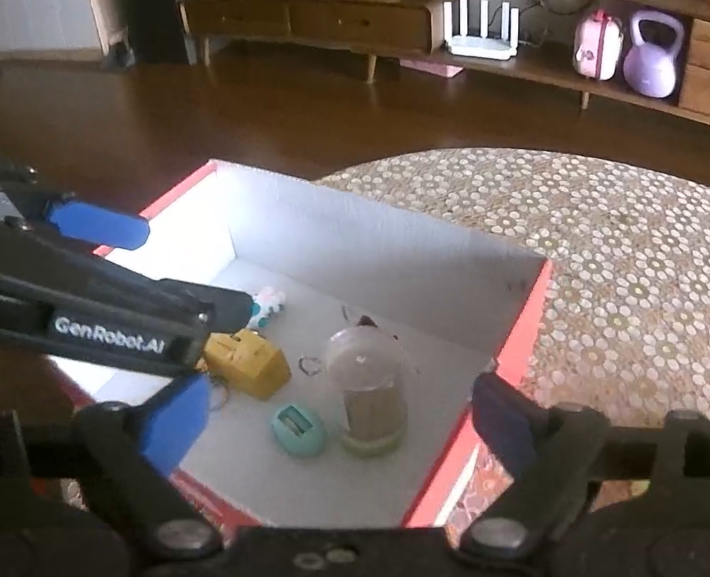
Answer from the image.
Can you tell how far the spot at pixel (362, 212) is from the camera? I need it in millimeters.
About 365 millimeters.
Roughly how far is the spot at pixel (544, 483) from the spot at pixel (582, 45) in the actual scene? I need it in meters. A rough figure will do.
About 1.67 meters.
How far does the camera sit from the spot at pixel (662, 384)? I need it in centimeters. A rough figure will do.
About 35 centimeters.
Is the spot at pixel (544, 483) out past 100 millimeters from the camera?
No.
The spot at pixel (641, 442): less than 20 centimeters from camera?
Yes.
